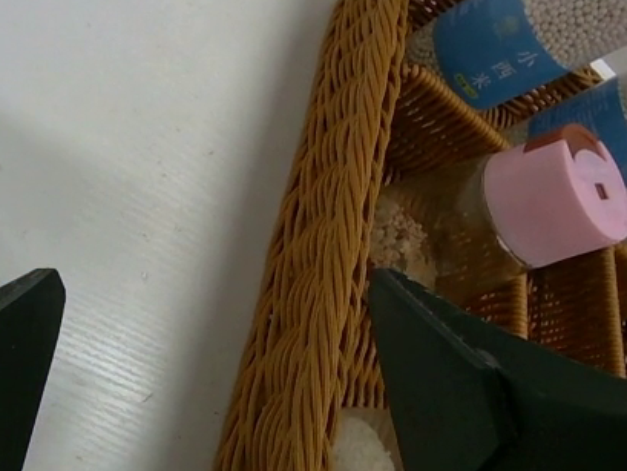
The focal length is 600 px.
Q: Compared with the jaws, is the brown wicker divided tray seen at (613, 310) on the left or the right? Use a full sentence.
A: To grasp the brown wicker divided tray seen at (613, 310), the jaws have to slide right.
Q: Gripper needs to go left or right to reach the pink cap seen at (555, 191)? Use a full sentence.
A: For alignment with the pink cap seen at (555, 191), the direction of travel is right.
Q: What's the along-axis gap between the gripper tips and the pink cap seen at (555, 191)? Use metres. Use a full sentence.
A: The gripper's remaining advance to be level with the pink cap seen at (555, 191) is 0.057 meters.
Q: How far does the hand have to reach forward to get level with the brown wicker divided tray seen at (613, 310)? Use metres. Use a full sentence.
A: The axial distance from the jaws to the brown wicker divided tray seen at (613, 310) is 0.079 meters.
